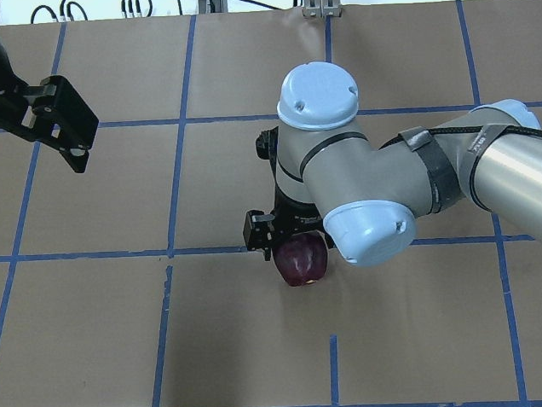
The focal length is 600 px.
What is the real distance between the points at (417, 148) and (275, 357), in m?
0.391
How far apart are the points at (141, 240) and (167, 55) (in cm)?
36.3
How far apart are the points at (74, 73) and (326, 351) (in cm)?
67.0
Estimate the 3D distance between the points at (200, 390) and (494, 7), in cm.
82.0
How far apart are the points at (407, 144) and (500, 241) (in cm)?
37.5
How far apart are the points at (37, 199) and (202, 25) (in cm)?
42.8
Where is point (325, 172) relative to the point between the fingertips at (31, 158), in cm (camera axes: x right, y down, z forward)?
25.8, 0.9, 3.0
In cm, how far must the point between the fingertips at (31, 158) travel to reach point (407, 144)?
33.7
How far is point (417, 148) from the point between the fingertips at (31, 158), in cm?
34.3
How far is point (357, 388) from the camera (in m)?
0.795
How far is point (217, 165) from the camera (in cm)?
95.1
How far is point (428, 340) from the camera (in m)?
0.820
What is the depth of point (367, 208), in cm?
52.5
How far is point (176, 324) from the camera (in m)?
0.844
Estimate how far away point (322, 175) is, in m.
0.554
